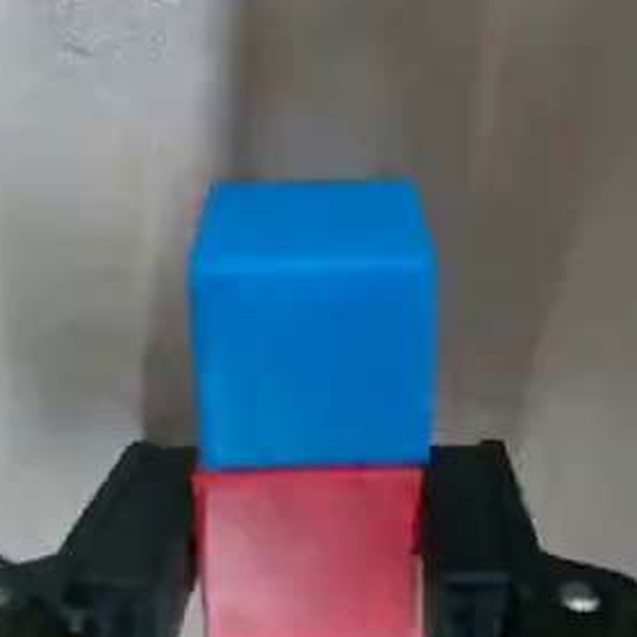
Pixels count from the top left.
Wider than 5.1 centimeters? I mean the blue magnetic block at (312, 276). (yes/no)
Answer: No.
